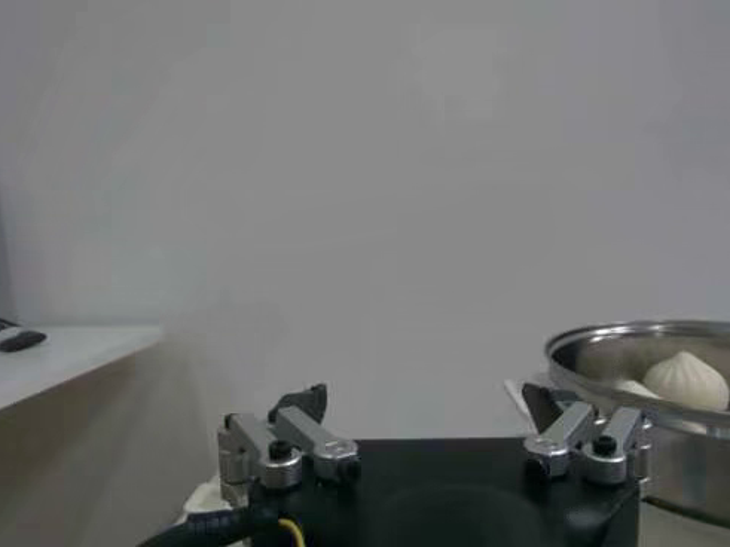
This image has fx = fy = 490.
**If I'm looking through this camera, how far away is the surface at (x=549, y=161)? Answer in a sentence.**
The estimated depth of the surface at (x=549, y=161) from the camera is 64.2 centimetres.

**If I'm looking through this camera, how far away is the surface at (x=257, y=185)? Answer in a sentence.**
The estimated depth of the surface at (x=257, y=185) from the camera is 67.8 centimetres.

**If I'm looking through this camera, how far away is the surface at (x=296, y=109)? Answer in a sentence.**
The estimated depth of the surface at (x=296, y=109) from the camera is 66.1 centimetres.

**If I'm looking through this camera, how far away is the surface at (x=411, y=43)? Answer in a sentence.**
The estimated depth of the surface at (x=411, y=43) from the camera is 63.9 centimetres.

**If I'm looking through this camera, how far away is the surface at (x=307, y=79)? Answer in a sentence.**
The estimated depth of the surface at (x=307, y=79) from the camera is 65.5 centimetres.

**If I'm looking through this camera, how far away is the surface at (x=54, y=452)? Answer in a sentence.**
The estimated depth of the surface at (x=54, y=452) from the camera is 74.7 centimetres.

